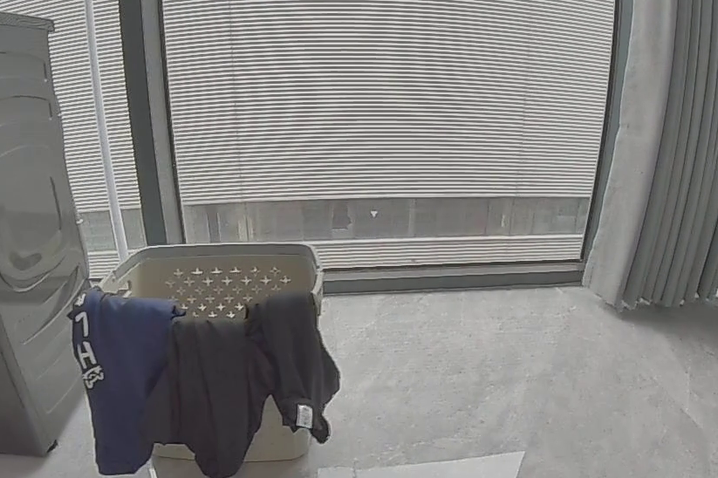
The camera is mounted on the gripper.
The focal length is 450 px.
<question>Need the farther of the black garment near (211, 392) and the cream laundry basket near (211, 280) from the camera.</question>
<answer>cream laundry basket</answer>
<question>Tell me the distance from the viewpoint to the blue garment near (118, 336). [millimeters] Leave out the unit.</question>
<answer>658</answer>
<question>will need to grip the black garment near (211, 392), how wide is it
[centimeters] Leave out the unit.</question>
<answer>16.8</answer>
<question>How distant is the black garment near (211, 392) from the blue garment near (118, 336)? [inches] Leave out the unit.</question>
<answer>6.6</answer>
